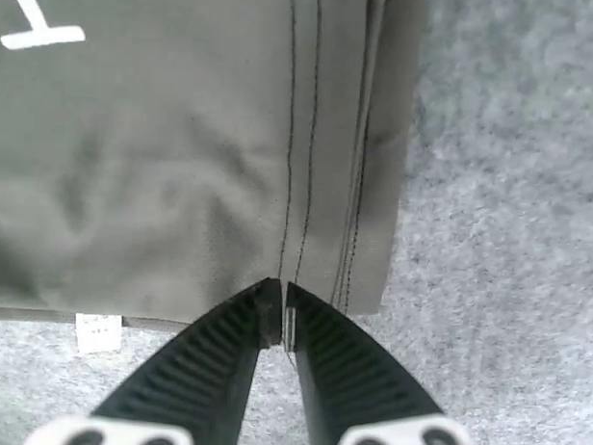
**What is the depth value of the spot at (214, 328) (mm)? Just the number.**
105

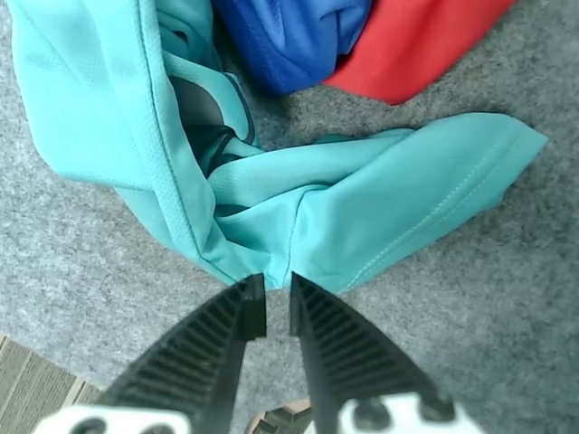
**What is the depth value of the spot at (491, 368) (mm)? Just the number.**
213

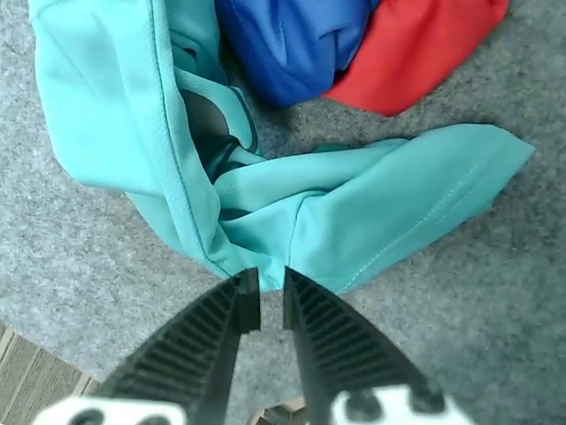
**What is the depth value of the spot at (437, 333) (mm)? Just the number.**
216

